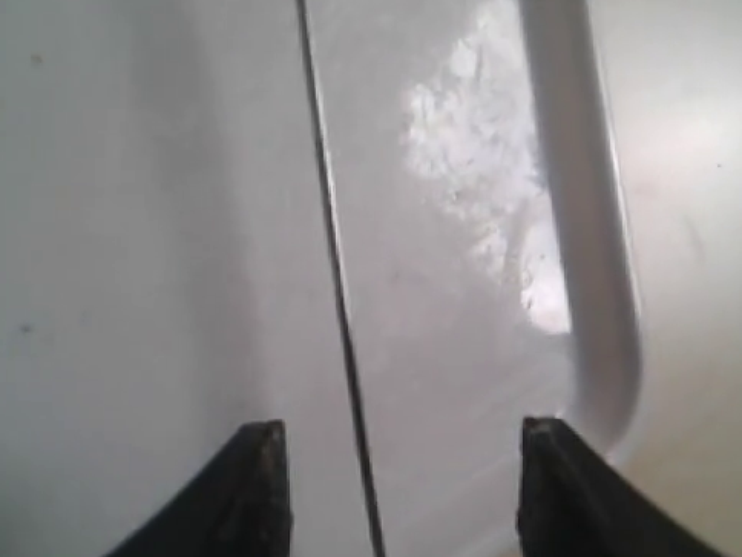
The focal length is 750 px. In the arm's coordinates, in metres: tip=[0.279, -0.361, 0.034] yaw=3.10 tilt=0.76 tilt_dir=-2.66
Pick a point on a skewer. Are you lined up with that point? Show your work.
Skewer: at (342, 326)
Going straight down, the gripper lands at: (269, 430)
Gap right in the picture ≈ 0.018 m
Gap up in the picture ≈ 0.020 m
Picture right, in the arm's axes = (cos(yaw), sin(yaw)) = (cos(3.10), sin(3.10)) = (-0.999, 0.042)
Picture up, in the arm's axes = (-sin(yaw), cos(yaw)) = (-0.042, -0.999)
Move = gap right × picture right + gap up × picture up = 0.018 × (-0.999, 0.042) + 0.020 × (-0.042, -0.999) = (-0.019, -0.019) m
New position = tip + move = (0.279, -0.361) + (-0.019, -0.019) = (0.260, -0.380) m
Distance to move = √((-0.019)² + (-0.019)²) = 0.027 m
Lined up (within 0.02 m)? 0.027 ≥ 0.02, so no
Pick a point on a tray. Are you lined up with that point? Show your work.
Tray: at (584, 247)
Going straight down, the gripper lands at: (269, 430)
Gap right in the picture ≈ 0.098 m
Gap up in the picture ≈ 0.039 m
Picture right, in the arm's axes = (cos(yaw), sin(yaw)) = (cos(3.10), sin(3.10)) = (-0.999, 0.042)
Picture up, in the arm's axes = (-sin(yaw), cos(yaw)) = (-0.042, -0.999)
Move = gap right × picture right + gap up × picture up = 0.098 × (-0.999, 0.042) + 0.039 × (-0.042, -0.999) = (-0.100, -0.035) m
New position = tip + move = (0.279, -0.361) + (-0.100, -0.035) = (0.179, -0.396) m
Distance to move = √((-0.100)² + (-0.035)²) = 0.106 m
Lined up (within 0.02 m)? 0.106 ≥ 0.02, so no
